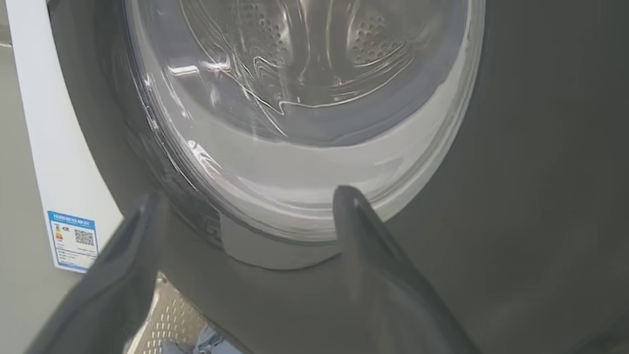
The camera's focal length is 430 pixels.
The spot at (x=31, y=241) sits 648 millimetres from the camera.
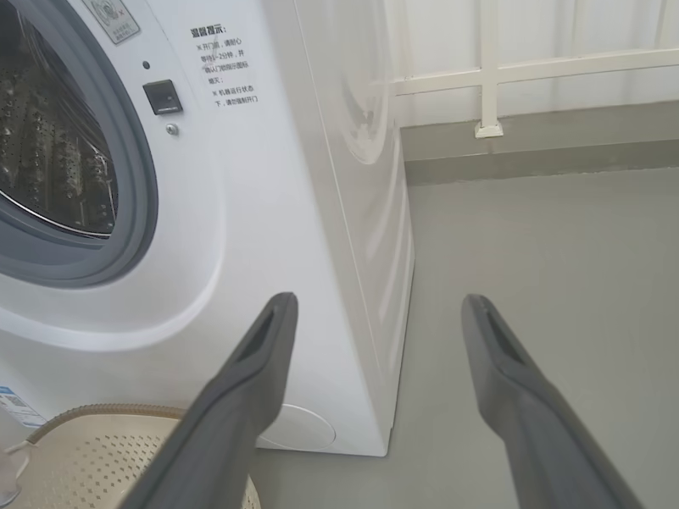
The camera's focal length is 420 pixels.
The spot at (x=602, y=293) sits 640 millimetres from the camera.
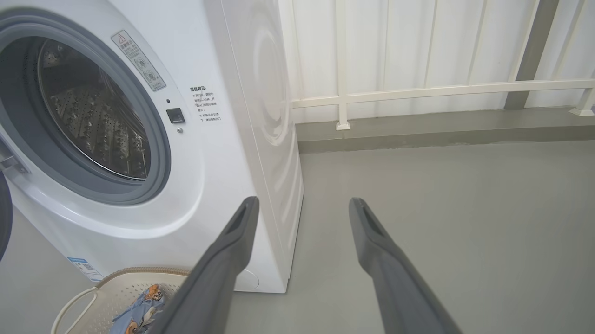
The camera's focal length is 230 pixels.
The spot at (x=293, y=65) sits 1059 millimetres from the camera.
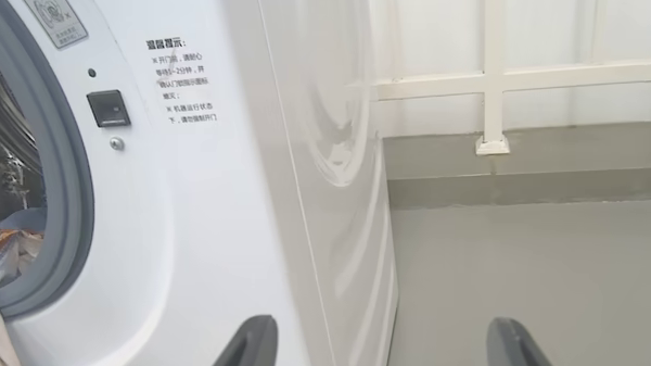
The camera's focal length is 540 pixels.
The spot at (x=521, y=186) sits 1037 millimetres from the camera.
